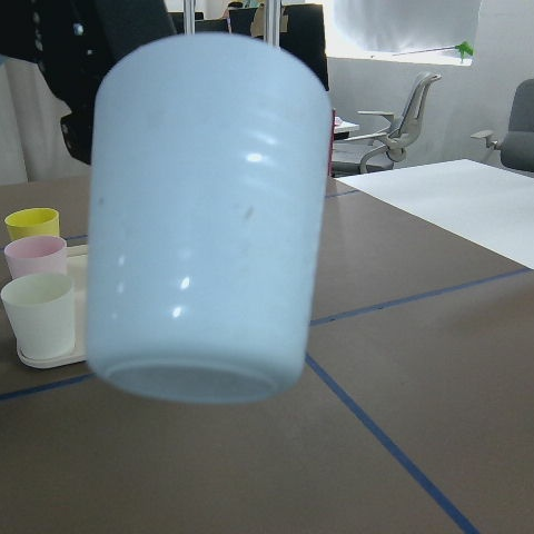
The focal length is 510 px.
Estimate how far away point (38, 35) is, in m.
0.24
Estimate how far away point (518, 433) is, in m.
0.45
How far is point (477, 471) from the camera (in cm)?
41.7
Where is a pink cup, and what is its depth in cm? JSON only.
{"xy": [32, 255], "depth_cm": 67.9}
